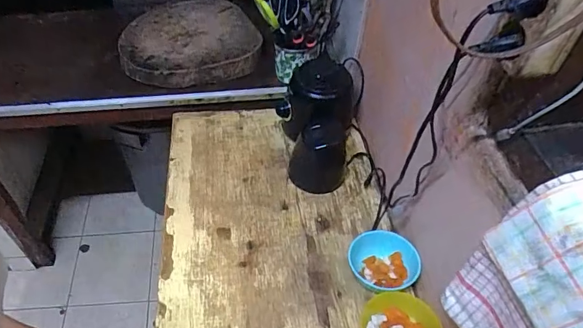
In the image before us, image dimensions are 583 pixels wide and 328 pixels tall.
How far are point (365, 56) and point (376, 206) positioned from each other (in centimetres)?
34.7

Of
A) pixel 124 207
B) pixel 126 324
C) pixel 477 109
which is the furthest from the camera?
pixel 124 207

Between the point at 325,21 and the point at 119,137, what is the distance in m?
0.74

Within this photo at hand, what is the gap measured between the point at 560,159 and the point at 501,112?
0.08m

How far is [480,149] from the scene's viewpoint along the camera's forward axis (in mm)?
556

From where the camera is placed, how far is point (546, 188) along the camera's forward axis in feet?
1.50

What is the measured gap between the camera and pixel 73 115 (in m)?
1.03

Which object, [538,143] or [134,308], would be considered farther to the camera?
[134,308]

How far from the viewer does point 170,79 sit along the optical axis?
106.2 centimetres

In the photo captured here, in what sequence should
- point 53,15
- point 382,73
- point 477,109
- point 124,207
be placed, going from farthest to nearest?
point 124,207
point 53,15
point 382,73
point 477,109

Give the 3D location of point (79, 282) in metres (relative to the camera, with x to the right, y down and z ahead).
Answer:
(-0.805, 0.452, 1.516)

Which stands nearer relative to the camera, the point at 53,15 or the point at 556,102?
the point at 556,102

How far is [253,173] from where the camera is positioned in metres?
0.94

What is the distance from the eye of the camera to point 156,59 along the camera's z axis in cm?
107.1

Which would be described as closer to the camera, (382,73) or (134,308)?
(382,73)

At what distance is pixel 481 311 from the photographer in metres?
0.53

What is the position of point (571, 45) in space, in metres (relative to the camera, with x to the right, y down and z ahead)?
(0.247, -0.106, 0.433)

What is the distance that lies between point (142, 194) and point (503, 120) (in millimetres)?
1493

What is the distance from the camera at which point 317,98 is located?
93.9cm

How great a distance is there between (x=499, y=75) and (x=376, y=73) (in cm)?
45.0

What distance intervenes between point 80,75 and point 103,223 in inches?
25.92

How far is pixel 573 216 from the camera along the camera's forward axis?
433 mm

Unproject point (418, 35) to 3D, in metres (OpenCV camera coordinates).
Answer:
(0.214, -0.225, 0.794)
